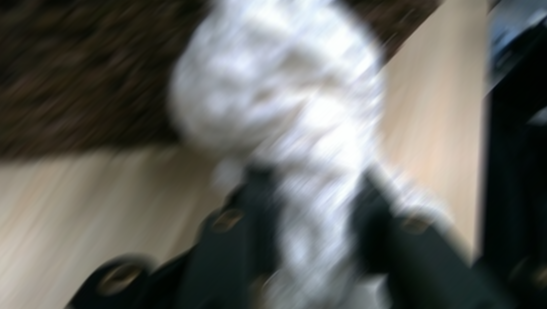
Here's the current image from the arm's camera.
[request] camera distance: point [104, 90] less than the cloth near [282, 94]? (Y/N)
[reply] N
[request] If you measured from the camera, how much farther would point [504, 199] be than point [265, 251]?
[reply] 146 mm
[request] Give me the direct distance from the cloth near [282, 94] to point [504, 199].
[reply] 237 mm
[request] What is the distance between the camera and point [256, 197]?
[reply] 72 mm
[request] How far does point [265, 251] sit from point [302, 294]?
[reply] 14 mm
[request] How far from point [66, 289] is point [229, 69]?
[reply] 115 mm
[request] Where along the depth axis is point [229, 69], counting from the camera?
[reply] 67 mm
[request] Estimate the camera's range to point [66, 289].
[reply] 117 mm
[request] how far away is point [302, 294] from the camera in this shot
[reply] 71 mm
